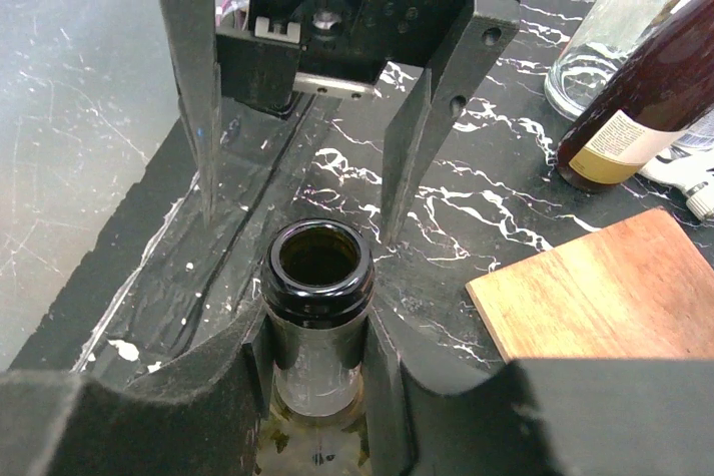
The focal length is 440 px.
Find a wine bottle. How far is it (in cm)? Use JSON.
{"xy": [685, 69], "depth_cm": 30.9}
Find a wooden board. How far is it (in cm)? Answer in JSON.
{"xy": [617, 296], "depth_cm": 38.7}
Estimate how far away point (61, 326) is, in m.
0.381
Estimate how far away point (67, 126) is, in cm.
46.4
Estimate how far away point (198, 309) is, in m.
0.397
